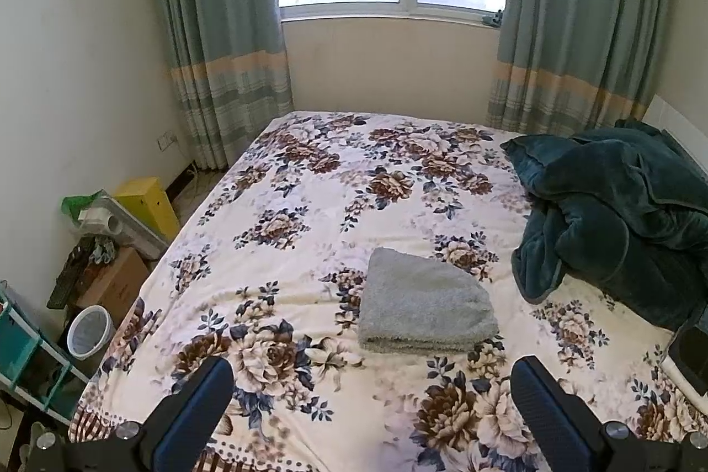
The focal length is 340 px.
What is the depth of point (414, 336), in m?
0.689
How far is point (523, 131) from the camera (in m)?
1.556
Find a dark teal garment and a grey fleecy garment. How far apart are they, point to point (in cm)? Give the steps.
Dark teal garment: pixel (623, 215), depth ≈ 73.8 cm
Grey fleecy garment: pixel (418, 304), depth ≈ 73.8 cm
Offset across the image ≈ 63.2 cm
Depth offset = 73.8 - 73.8 = 0.0 cm
Total distance = sqrt(offset across the image^2 + depth offset^2) = sqrt(63.2^2 + 0.0^2) = 63.2 cm
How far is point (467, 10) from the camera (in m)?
1.361
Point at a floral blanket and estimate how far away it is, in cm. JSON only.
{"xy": [396, 471], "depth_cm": 55.6}
